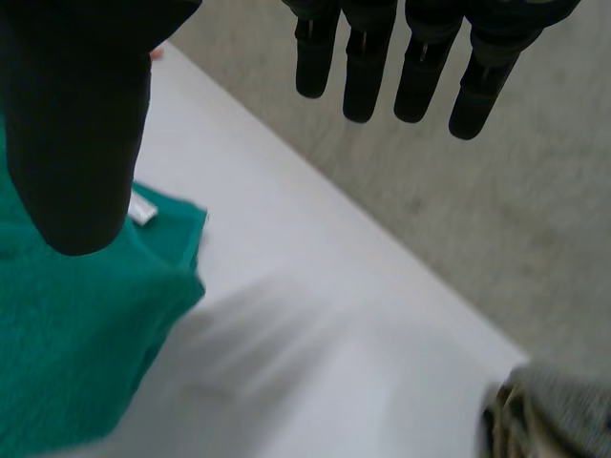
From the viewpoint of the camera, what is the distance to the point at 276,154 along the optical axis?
0.66 metres

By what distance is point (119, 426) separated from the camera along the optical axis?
19.5 centimetres

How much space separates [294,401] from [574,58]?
22.96 inches

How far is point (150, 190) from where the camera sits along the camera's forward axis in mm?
331

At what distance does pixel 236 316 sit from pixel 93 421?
0.13 metres

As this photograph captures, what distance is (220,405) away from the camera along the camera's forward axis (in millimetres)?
236

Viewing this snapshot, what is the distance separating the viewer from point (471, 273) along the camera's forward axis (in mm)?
633

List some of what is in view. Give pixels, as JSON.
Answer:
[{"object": "towel", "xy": [77, 325]}]

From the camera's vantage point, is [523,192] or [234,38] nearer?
[523,192]

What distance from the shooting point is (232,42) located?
777 millimetres

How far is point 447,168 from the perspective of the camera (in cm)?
62.4

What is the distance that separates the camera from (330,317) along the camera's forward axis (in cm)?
37.5

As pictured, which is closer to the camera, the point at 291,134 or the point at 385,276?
the point at 385,276

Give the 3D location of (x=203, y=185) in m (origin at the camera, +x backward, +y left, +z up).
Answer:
(-0.431, 0.113, 0.046)

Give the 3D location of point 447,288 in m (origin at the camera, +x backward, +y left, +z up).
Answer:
(-0.638, -0.247, -0.107)

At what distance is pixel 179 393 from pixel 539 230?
569 mm

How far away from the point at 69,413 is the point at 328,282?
0.28 meters

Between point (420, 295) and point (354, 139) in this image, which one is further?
point (354, 139)
